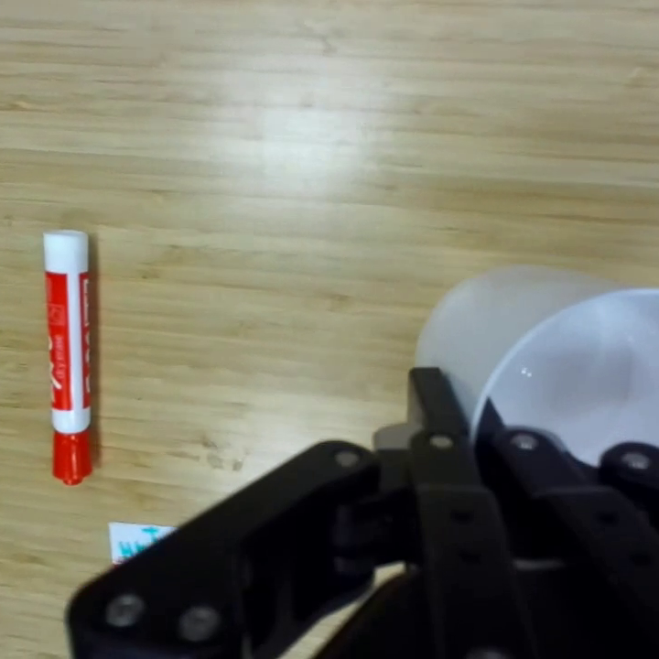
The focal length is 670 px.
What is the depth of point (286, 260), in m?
0.296
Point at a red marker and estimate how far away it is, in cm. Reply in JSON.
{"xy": [64, 243], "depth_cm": 29.6}
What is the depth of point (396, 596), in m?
0.091
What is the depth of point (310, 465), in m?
0.118
